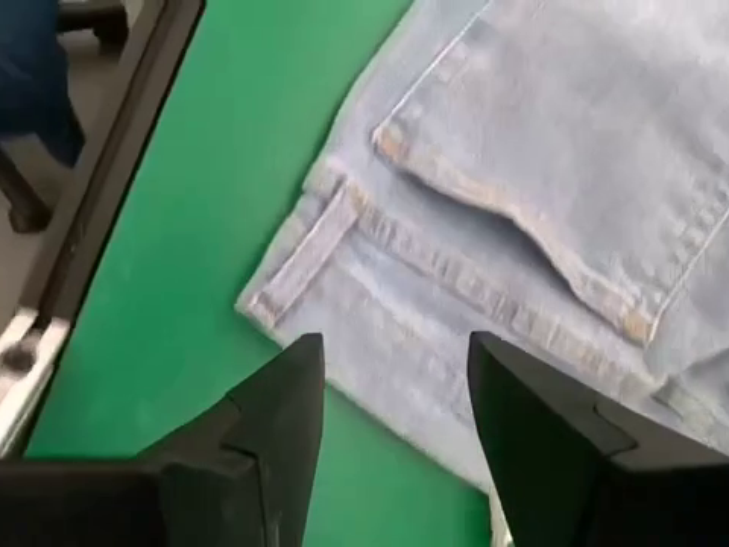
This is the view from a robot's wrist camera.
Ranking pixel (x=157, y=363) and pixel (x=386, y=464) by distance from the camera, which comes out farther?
Pixel (x=386, y=464) is more distant.

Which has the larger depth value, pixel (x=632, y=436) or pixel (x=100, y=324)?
Pixel (x=100, y=324) is farther.

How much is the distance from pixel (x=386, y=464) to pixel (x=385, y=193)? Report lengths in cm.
Close to 12.6 centimetres.

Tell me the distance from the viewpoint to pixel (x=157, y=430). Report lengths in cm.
That's 19.8 centimetres.

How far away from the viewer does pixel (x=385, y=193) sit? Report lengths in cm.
Pixel (x=385, y=193) sits about 22.2 centimetres away.

